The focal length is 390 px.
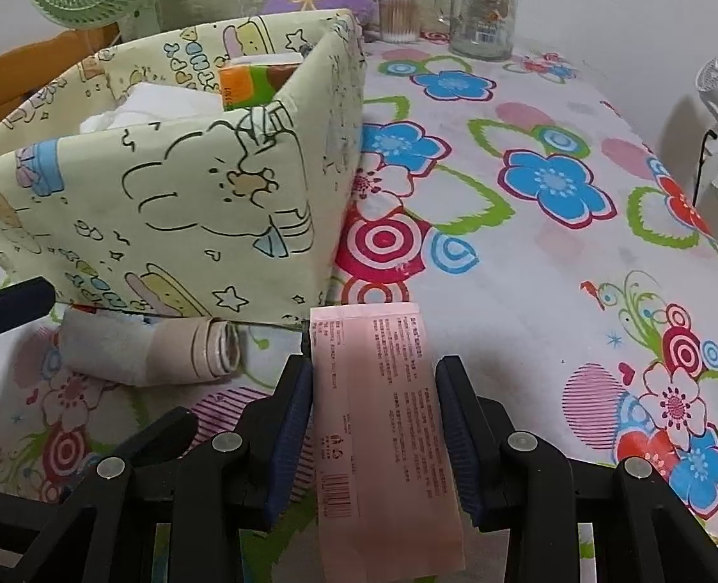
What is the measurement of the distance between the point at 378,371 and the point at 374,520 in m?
0.046

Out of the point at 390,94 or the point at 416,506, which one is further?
the point at 390,94

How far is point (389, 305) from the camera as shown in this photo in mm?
139

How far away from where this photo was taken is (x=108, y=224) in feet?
0.389

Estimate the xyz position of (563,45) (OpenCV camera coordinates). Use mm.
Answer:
(320, -383, 466)

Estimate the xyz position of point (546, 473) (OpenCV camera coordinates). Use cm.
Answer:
(3.7, 3.7, 6.6)

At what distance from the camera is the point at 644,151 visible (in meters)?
0.259

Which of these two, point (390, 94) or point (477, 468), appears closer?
point (477, 468)

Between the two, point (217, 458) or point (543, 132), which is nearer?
point (217, 458)

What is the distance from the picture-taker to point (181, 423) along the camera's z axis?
11.0 cm

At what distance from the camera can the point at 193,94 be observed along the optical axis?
7.79 inches

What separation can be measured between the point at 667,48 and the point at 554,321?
2.150 feet

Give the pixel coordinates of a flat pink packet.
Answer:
(377, 437)

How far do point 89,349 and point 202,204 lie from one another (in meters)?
0.093

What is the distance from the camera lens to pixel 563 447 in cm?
12.4

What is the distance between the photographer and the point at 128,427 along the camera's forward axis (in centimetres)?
13.7

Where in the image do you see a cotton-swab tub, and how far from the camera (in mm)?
[399, 11], 404 mm

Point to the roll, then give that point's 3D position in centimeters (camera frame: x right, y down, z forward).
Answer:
(146, 348), at (-8.6, 2.4, 14.2)

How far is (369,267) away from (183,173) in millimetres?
104

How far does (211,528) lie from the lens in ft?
0.185
